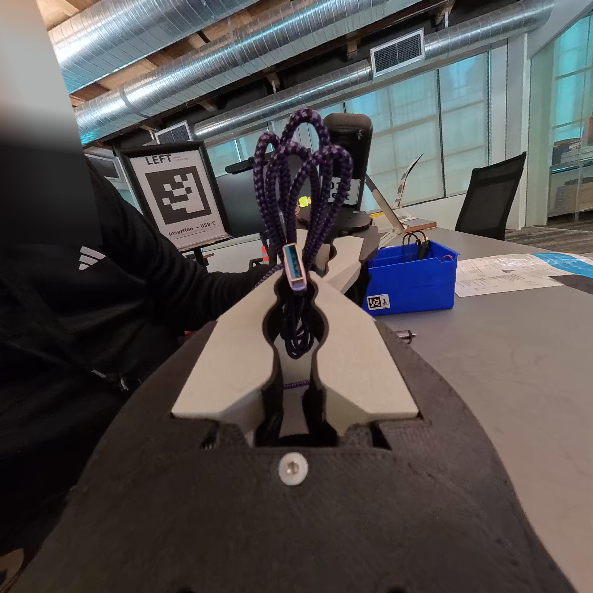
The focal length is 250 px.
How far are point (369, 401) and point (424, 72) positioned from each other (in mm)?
5806

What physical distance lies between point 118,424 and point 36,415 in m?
0.277

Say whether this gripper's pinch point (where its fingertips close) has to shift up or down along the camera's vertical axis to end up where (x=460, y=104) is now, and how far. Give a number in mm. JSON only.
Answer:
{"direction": "up", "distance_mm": 3170}

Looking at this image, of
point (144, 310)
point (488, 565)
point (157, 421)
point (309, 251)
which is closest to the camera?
point (488, 565)

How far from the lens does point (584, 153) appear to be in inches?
139.52

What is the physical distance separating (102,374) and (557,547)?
1.302 ft

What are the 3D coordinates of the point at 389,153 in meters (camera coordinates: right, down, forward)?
(1.698, -2.617, 4.568)

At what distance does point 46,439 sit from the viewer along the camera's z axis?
0.759 ft

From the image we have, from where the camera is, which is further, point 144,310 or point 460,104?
point 460,104

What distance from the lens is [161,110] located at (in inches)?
130.59

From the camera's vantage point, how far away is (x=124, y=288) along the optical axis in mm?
345

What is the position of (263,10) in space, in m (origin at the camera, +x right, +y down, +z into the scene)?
(-0.375, -3.229, 2.811)

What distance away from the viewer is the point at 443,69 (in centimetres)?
401.8

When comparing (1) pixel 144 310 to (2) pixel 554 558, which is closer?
(2) pixel 554 558

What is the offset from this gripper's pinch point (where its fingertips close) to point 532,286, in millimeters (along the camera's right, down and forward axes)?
(451, -4, 324)

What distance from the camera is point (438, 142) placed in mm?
4354

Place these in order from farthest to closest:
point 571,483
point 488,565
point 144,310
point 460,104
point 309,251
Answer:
point 460,104
point 144,310
point 571,483
point 309,251
point 488,565

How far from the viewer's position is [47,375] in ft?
0.823

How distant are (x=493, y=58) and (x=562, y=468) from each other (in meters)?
5.957

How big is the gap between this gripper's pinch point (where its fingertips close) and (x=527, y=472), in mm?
225

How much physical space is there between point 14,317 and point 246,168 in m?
3.937

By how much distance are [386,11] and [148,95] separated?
9.180ft

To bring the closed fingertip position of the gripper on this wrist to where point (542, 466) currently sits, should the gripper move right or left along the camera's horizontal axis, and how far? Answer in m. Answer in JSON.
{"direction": "right", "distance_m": 0.182}

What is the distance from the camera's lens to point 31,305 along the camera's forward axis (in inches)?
9.79

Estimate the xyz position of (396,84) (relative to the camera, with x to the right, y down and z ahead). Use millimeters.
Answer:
(1694, -3589, 4205)

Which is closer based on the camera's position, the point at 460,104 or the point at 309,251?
the point at 309,251

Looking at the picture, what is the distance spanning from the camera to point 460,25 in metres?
3.270
